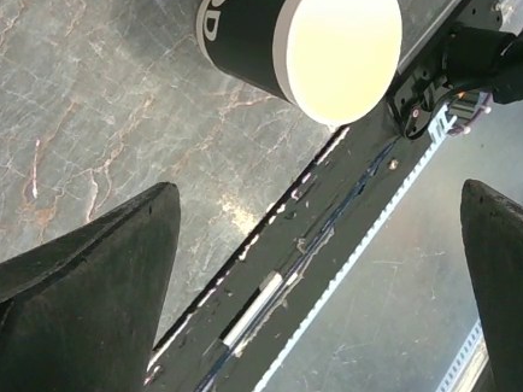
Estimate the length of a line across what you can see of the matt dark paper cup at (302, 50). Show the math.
Real span ≈ 11.7 cm
Opposite edges: (213, 63), (400, 36)
Span in the image = sqrt((400 - 213)^2 + (63 - 36)^2) = 189 px
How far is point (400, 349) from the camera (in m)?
0.63
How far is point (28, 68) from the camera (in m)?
0.27
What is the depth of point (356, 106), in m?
0.30
